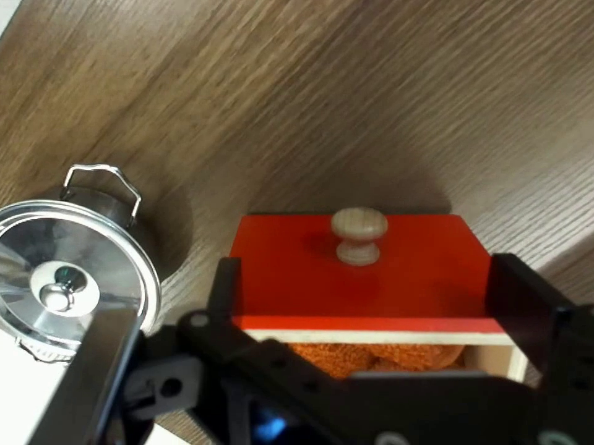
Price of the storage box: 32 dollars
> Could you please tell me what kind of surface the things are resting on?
They are resting on a brown surface with a wood-grain look.
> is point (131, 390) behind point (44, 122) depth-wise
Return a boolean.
false
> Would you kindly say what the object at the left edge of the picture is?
It is a shiny metal pot with a clear lid.
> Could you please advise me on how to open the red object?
Pull gently on its knob.
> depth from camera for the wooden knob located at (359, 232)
20.0 centimeters
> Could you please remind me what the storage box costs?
The storage box costs 32 dollars.
